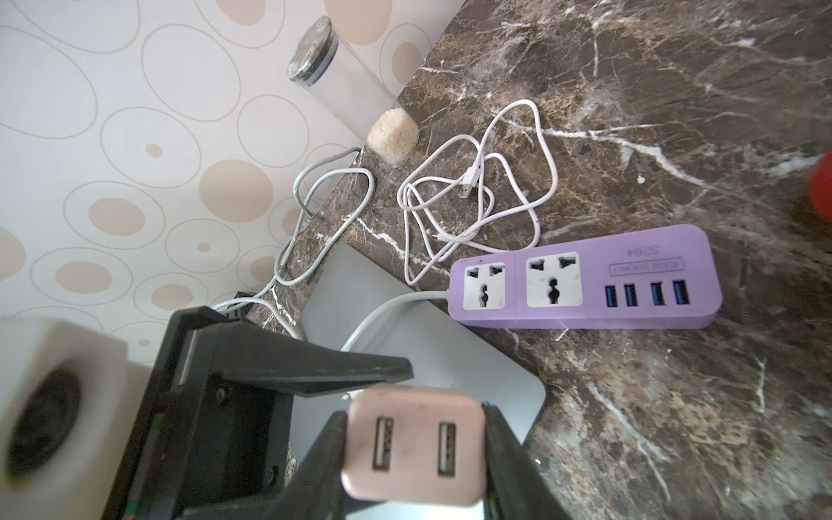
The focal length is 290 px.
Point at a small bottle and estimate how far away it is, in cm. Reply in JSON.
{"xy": [327, 69], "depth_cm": 29.2}
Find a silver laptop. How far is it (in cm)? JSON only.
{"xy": [455, 362], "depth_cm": 23.7}
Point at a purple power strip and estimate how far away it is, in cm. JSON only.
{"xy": [631, 280], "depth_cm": 16.9}
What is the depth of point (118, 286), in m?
0.475
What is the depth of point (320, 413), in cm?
31.1
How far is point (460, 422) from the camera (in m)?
0.083
